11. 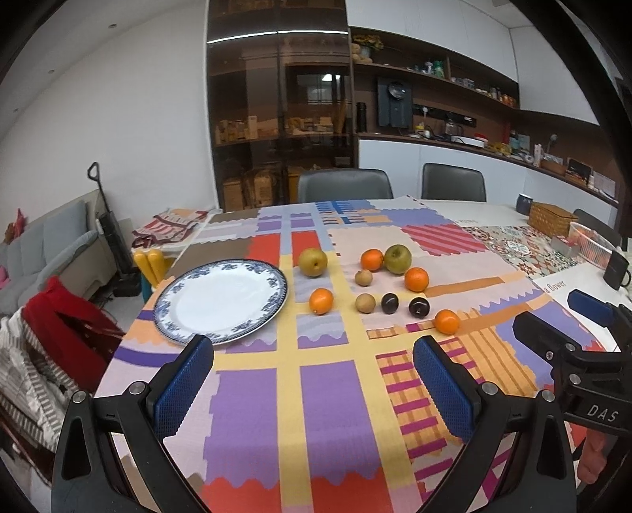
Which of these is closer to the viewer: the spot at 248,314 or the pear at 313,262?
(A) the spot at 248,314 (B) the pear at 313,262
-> A
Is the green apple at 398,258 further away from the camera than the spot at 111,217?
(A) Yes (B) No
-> B
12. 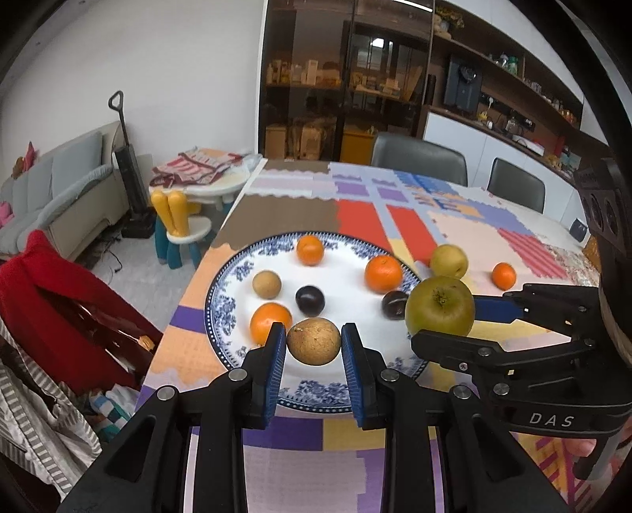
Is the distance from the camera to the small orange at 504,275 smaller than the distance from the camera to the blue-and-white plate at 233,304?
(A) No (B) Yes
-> A
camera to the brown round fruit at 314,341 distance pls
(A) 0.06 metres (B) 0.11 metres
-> B
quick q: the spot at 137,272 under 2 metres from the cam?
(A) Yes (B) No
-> A
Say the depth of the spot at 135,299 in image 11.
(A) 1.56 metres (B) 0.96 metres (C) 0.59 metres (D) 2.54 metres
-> A
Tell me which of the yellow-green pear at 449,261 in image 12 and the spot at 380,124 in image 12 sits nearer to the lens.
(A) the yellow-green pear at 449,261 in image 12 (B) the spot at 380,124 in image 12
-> A
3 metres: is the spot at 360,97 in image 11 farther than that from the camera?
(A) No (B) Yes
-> A
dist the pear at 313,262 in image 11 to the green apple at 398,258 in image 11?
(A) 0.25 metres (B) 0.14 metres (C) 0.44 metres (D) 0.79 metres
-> B
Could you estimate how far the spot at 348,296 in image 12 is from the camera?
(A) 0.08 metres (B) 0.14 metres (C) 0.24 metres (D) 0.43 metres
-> C
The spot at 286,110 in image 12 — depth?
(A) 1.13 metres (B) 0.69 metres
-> A
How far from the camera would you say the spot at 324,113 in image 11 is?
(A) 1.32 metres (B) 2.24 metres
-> A
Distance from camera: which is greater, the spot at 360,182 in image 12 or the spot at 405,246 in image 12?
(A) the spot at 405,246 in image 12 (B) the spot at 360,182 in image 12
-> B
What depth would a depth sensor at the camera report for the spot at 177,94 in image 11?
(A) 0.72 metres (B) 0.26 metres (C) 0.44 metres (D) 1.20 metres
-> D
